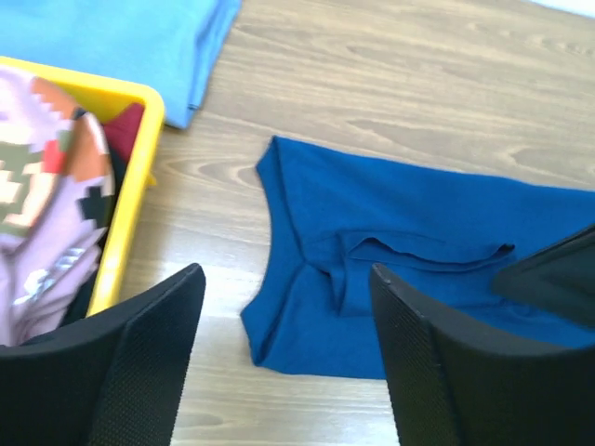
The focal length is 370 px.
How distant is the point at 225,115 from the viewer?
357 millimetres

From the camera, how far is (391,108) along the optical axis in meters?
0.392

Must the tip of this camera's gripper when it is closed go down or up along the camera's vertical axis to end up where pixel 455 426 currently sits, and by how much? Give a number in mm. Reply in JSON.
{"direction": "down", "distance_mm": 20}

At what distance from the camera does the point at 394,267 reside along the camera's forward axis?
32.2cm

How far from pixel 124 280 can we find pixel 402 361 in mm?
264

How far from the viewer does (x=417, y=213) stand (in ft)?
1.154

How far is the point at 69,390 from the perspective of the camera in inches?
2.54

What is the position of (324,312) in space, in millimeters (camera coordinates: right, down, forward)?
(22, 74, 316)

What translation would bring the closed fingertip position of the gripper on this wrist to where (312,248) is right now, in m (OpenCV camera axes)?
(0.018, 0.000, 0.179)

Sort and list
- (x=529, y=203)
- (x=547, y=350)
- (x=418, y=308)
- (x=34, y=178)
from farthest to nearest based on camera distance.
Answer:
(x=529, y=203)
(x=34, y=178)
(x=418, y=308)
(x=547, y=350)

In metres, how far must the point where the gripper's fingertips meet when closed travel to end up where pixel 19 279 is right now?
0.162

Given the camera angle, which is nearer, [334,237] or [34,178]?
[34,178]

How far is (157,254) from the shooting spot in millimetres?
312

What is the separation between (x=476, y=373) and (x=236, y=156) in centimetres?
31.5

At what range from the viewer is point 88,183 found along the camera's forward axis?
232 millimetres

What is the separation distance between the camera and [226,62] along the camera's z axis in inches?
14.67

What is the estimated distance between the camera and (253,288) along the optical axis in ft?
1.044

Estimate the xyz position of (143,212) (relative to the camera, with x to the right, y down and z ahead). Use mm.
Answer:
(-138, -13, 319)

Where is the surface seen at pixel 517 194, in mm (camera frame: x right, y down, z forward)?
(227, -34, 378)

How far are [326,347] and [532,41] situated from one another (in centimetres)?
45.6

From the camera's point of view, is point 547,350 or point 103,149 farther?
point 103,149

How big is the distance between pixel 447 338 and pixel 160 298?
0.077 metres

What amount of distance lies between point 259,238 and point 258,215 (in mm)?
22

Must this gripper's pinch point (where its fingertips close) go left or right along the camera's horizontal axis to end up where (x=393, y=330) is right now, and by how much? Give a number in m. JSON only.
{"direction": "right", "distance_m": 0.036}

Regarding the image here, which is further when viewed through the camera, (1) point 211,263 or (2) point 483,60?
(2) point 483,60

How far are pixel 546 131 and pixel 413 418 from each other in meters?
0.444

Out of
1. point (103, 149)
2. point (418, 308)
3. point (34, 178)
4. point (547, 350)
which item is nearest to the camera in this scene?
point (547, 350)
